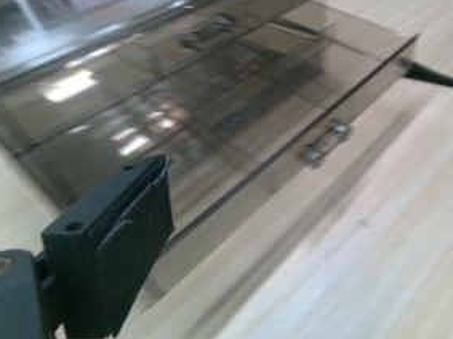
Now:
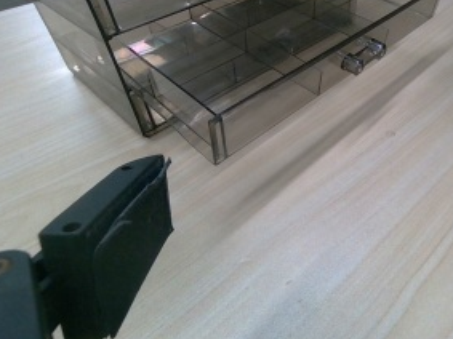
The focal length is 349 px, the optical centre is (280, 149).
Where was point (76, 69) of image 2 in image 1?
hidden
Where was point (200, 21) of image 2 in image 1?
[137, 113]
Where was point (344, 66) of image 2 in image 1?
[302, 157]
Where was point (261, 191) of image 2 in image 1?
[213, 313]
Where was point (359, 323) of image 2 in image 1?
out of view
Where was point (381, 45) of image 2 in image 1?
[346, 127]
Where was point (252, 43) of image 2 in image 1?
[206, 119]
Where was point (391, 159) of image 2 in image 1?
[364, 259]
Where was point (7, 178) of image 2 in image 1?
out of view
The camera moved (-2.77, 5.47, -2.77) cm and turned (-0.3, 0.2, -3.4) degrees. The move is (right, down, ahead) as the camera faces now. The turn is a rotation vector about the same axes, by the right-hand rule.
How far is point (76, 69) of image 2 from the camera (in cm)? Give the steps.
Same point in image 1: hidden, so can't triangulate
Depth ≈ 27.3 cm
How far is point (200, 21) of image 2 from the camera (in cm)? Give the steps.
Same point in image 1: (137, 113)
Lens distortion: small
Corrected for the turn = (137, 113) rotated by (0.3, -0.2, 3.4) degrees = (138, 103)
Parallax in y = 103 - 21 = 82 px
Pixels from centre = 103 - 149 = -46 px
Depth = (focal length · move down - pixels from centre · move ahead) / parallax = (349 · 5.47 - (-46) · (-2.77)) / 82 = (1909.03 - 127.42) / 82 = 1781.61 / 82 = 21.7 cm
